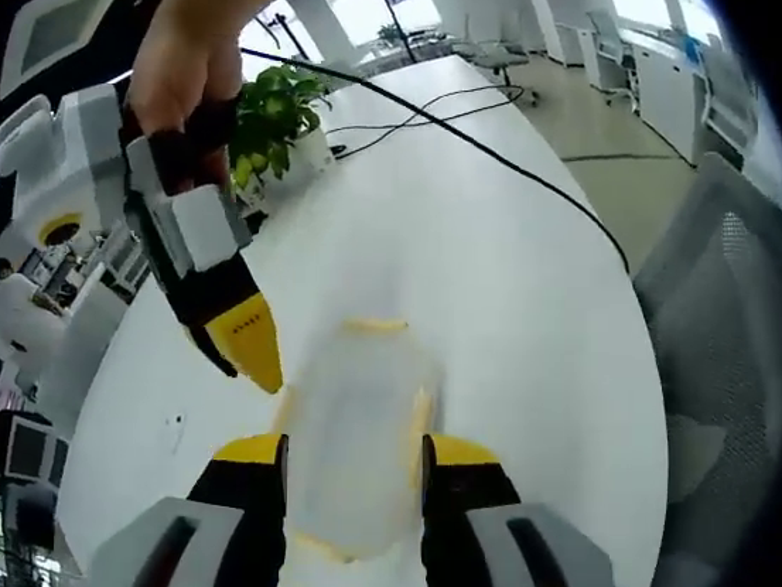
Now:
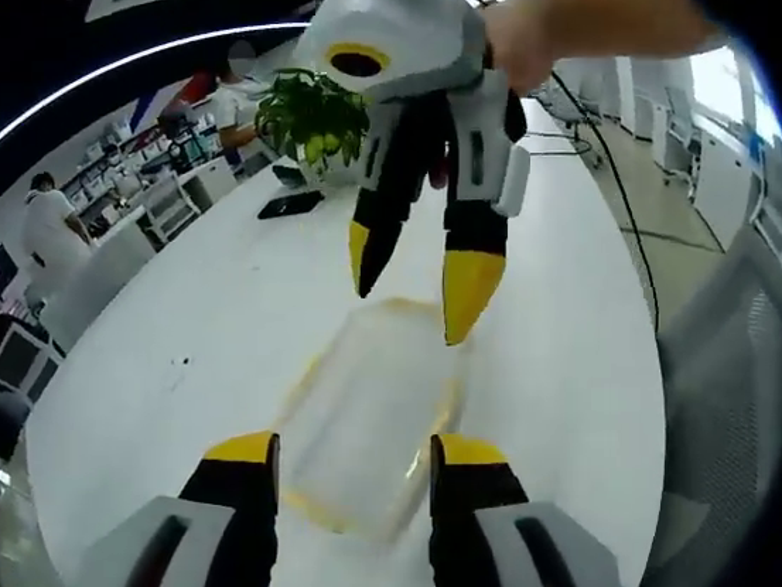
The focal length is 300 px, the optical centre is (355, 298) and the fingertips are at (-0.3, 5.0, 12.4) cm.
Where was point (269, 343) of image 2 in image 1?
[248, 385]
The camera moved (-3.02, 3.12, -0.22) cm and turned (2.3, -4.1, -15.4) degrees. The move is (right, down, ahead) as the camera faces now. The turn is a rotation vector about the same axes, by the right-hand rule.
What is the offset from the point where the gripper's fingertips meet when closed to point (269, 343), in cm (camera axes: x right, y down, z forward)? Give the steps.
Match in image 1: (248, 385)
Lens distortion: too large to triangulate
Depth by eye ≈ 36.6 cm
Right of the camera ≈ -10.9 cm
Down from the camera ≈ 5.6 cm
From the fingertips = (right, down, depth) - fingertips = (-10.9, 5.6, 36.6) - (-0.3, 5.0, 12.4) = (-10.6, 0.6, 24.2) cm
Would closing now pinch that exact spot? no
